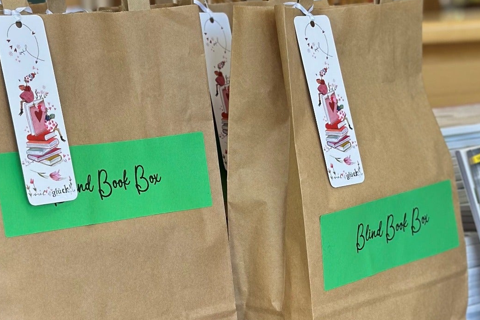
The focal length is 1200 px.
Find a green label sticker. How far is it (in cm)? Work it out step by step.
Pixel: (110, 184)
Edges: (0, 200), (206, 167)
Apparent size = sqrt((206 - 0)**2 + (200 - 167)**2) = 209 px
Physical size ~ 16.8 cm
Distance = focal length * physical size / apparent size = 1200 * 16.8 / 209 = 96.5 cm
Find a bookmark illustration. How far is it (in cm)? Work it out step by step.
Pixel: (34, 108)
Edges: (15, 10), (55, 202)
Apparent size = sqrt((55 - 15)**2 + (202 - 10)**2) = 196 px
Physical size ~ 15.1 cm
Distance = focal length * physical size / apparent size = 1200 * 15.1 / 196 = 92.4 cm
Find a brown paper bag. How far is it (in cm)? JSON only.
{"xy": [85, 288], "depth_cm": 94.7}
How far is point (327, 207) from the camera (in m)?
1.004
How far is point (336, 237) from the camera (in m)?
1.009
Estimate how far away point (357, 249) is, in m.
1.024
